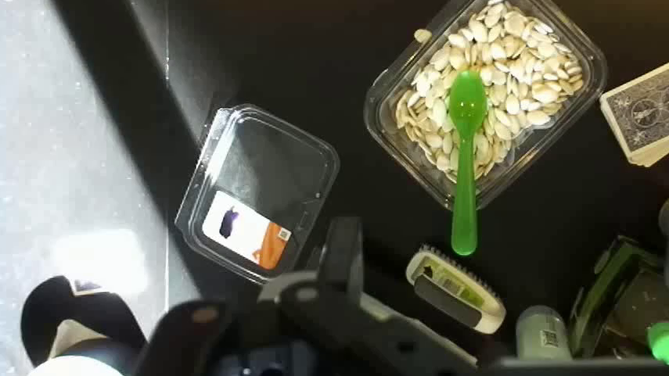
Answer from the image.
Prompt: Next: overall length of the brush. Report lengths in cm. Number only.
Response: 10.3

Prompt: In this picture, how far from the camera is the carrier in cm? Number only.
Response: 50.7

